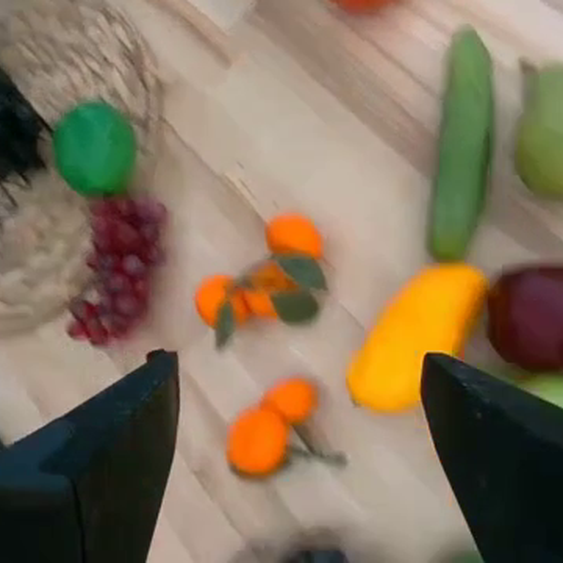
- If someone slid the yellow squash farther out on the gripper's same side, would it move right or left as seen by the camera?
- right
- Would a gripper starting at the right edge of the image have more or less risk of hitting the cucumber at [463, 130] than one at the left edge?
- more
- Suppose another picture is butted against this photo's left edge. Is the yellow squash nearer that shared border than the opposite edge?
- no
